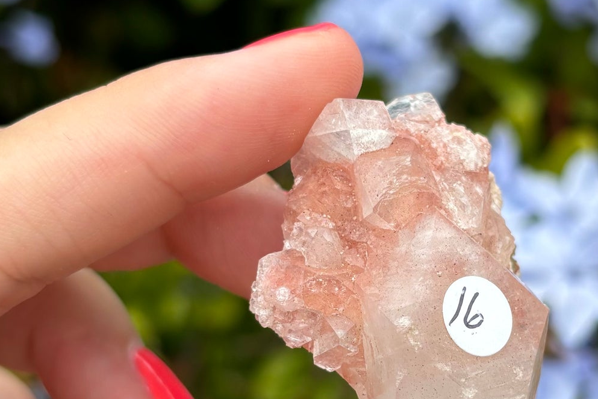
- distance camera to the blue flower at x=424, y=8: 48.1 centimeters
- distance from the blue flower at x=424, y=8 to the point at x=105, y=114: 16.0 centimeters
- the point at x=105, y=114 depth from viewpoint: 34.4 centimeters
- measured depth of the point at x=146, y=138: 34.7 centimeters
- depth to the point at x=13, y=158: 33.5 centimeters
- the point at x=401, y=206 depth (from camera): 34.6 centimeters
